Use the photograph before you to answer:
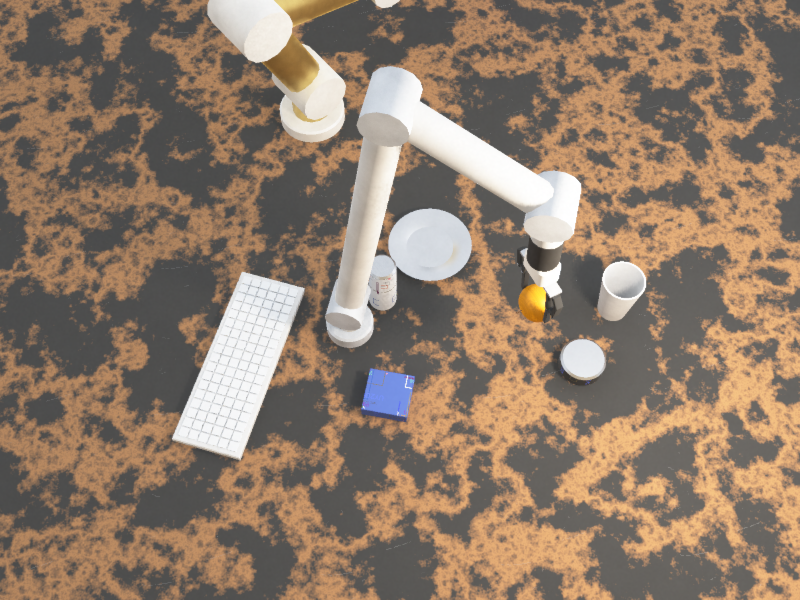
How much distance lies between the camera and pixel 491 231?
1927 millimetres

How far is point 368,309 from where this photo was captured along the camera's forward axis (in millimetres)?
1808

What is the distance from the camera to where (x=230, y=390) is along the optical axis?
175.0cm

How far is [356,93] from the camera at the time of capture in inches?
82.10

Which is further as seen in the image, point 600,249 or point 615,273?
point 600,249

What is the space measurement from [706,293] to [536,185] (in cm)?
73.9

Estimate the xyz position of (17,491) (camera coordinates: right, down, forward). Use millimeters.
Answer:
(-676, 338, 1680)

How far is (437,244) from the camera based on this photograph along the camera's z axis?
1.908 meters

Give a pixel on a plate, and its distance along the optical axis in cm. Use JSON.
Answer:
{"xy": [430, 244], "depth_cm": 190.8}

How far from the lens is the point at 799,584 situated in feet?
5.293

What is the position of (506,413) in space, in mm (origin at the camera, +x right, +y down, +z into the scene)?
(196, 209, 1750)

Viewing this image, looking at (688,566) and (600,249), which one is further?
(600,249)

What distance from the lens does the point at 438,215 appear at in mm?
1929

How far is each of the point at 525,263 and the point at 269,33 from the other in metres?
0.625

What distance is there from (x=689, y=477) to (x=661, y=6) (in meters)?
1.122

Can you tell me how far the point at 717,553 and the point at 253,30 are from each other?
3.947ft

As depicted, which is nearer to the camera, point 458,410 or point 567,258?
point 458,410

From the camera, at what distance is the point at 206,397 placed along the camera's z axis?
174.4 centimetres

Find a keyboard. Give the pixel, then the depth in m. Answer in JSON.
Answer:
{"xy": [239, 366], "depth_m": 1.772}
